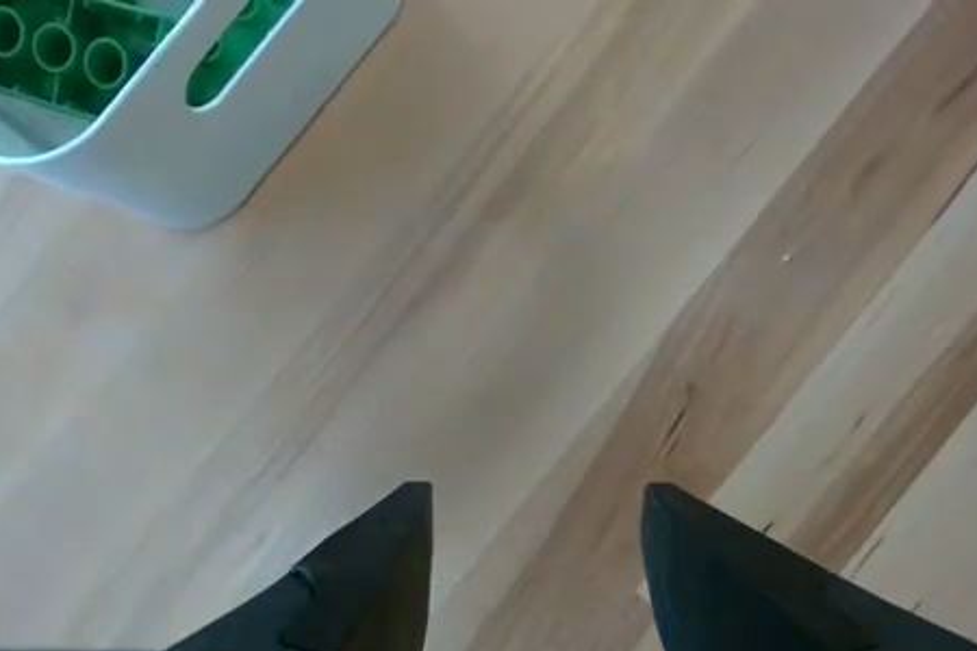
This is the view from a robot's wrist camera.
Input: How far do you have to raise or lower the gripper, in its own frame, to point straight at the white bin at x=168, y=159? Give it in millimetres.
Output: The gripper should go 51 mm up.
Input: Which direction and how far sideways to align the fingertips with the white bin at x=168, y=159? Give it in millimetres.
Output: It's 94 mm left.
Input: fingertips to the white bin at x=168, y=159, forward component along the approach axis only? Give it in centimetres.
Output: 9.7 cm along the approach axis.
